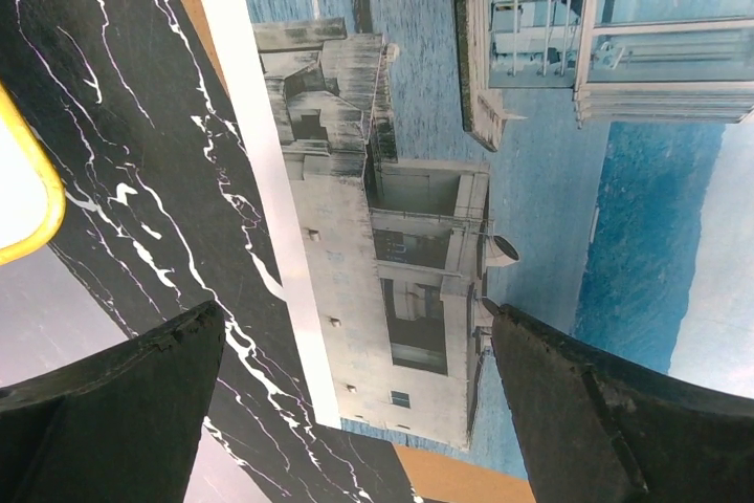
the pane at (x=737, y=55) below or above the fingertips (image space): above
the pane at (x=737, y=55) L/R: right
